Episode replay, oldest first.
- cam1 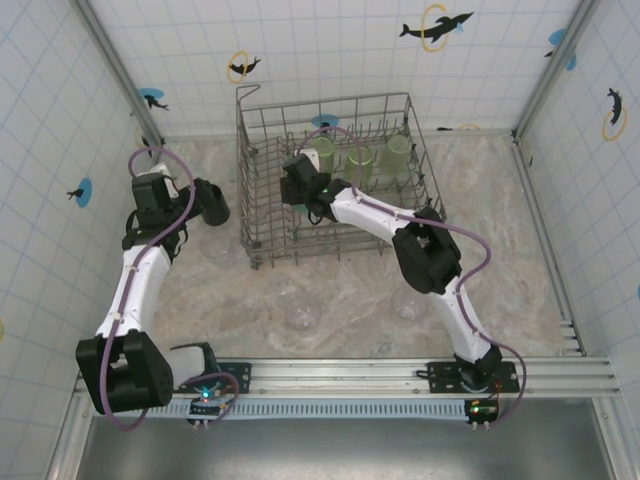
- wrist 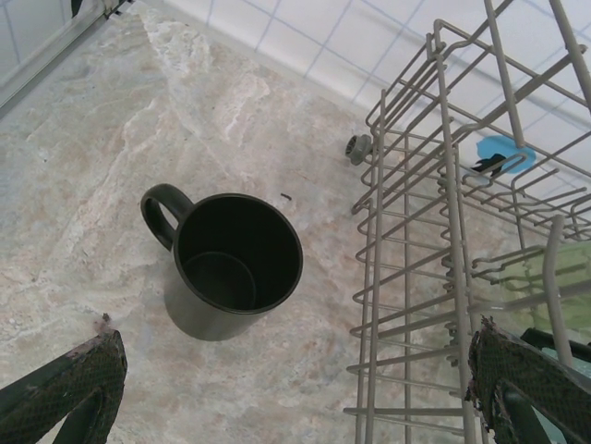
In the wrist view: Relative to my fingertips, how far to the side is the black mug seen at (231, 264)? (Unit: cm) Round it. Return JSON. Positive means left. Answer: {"left_cm": 6}
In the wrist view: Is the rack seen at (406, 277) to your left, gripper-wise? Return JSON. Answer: {"value": false}
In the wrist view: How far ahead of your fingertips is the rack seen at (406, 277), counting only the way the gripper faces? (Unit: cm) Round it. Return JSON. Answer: {"value_cm": 24}
